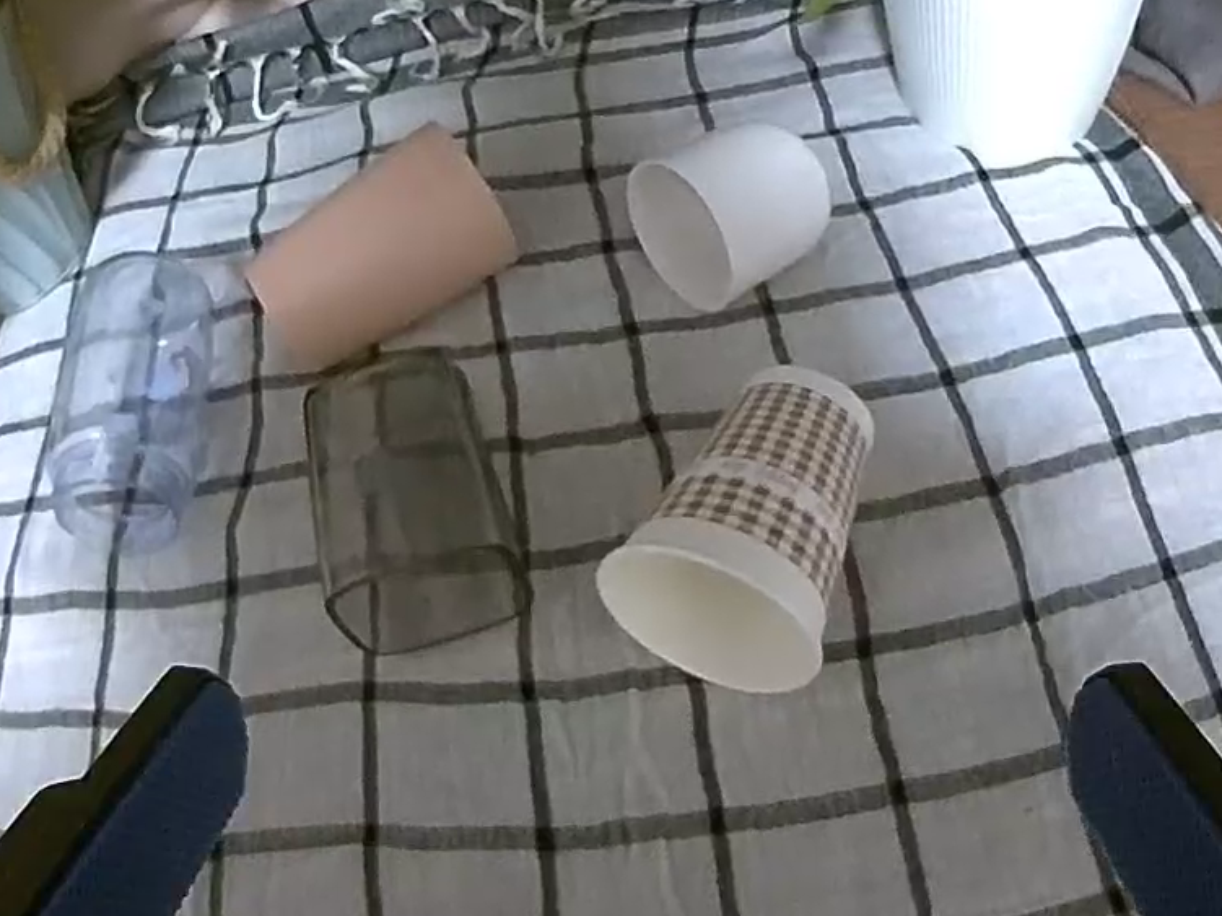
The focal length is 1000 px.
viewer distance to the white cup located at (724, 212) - 38.4 centimetres.
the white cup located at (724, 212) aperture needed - 8.6 centimetres.
